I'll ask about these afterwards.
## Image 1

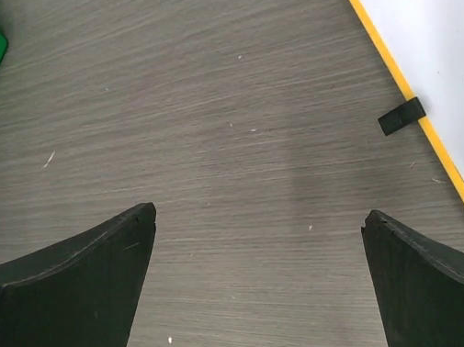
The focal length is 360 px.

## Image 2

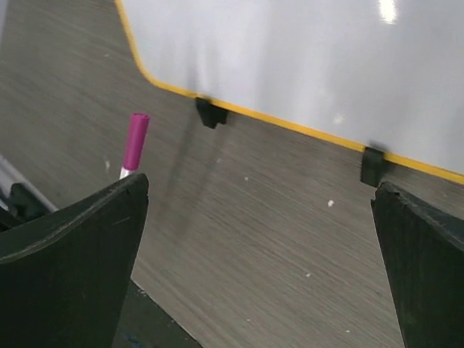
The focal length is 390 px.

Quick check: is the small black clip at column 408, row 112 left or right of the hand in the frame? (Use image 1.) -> Right.
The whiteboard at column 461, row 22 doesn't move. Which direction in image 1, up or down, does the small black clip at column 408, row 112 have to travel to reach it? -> Up.
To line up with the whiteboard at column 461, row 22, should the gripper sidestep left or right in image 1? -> Right.
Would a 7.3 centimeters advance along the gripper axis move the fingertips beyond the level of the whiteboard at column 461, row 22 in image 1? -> No.
